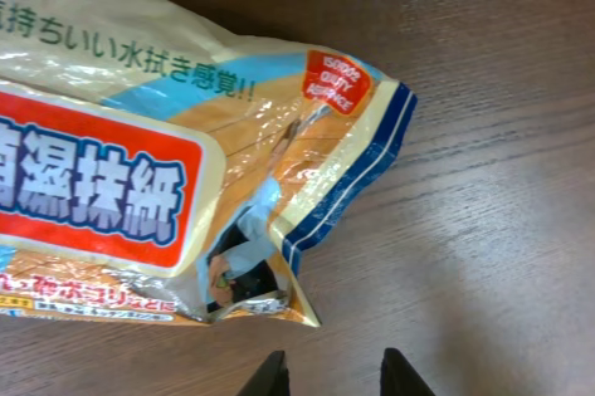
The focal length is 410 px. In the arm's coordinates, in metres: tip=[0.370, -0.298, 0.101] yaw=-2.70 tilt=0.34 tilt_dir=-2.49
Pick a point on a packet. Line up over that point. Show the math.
Packet: pixel (162, 146)
Going straight down, the gripper lands at: (279, 257)
Error right in the image ≈ -0.034 m
Error up in the image ≈ 0.043 m
Image right, in the arm's axes = (cos(yaw), sin(yaw)) = (cos(-2.70), sin(-2.70)) = (-0.904, -0.427)
Image up, in the arm's axes = (-sin(yaw), cos(yaw)) = (0.427, -0.904)
Move = error right * image right + error up * image up = -0.034 * (-0.904, -0.427) + 0.043 * (0.427, -0.904) = (0.049, -0.024) m
Target = tip + move = (0.370, -0.298) + (0.049, -0.024) = (0.419, -0.322) m
Length of the move = sqrt(0.049^2 + (-0.024)^2) = 0.055 m
Lined up before moving (within 0.02 m)? 0.055 >= 0.02, so no
